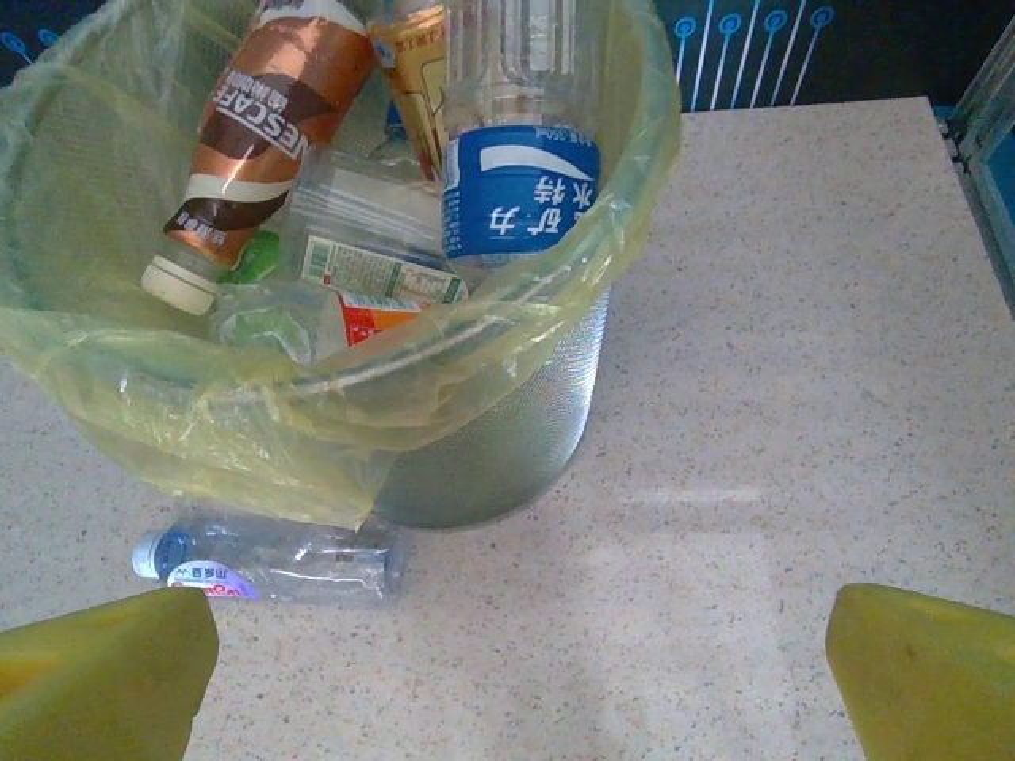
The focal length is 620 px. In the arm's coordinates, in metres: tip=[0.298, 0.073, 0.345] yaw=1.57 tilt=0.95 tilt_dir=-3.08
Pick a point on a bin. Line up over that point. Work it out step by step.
Bin: pixel (438, 424)
Going straight down, the gripper lands at: (571, 691)
Error right in the picture: about -0.032 m
Error up in the picture: about 0.068 m
Picture right, in the arm's axes = (cos(yaw), sin(yaw)) = (cos(1.57), sin(1.57)) = (0.001, 1.000)
Picture up, in the arm's axes = (-sin(yaw), cos(yaw)) = (-1.000, 0.001)
Move = error right * picture right + error up * picture up = -0.032 * (0.001, 1.000) + 0.068 * (-1.000, 0.001) = (-0.068, -0.032) m
Target = tip + move = (0.298, 0.073) + (-0.068, -0.032) = (0.230, 0.041) m
Distance to move = sqrt((-0.068)^2 + (-0.032)^2) = 0.075 m
Lined up before the move (within 0.02 m)? 0.075 >= 0.02, so no
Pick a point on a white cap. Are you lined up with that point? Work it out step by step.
White cap: pixel (143, 558)
Going straight down, the gripper lands at: (571, 691)
Error right in the picture: about -0.280 m
Error up in the picture: about 0.081 m
Picture right, in the arm's axes = (cos(yaw), sin(yaw)) = (cos(1.57), sin(1.57)) = (0.001, 1.000)
Picture up, in the arm's axes = (-sin(yaw), cos(yaw)) = (-1.000, 0.001)
Move = error right * picture right + error up * picture up = -0.280 * (0.001, 1.000) + 0.081 * (-1.000, 0.001) = (-0.081, -0.280) m
Target = tip + move = (0.298, 0.073) + (-0.081, -0.280) = (0.217, -0.207) m
Distance to move = sqrt((-0.081)^2 + (-0.280)^2) = 0.291 m
Lined up (within 0.02 m)? 0.291 >= 0.02, so no
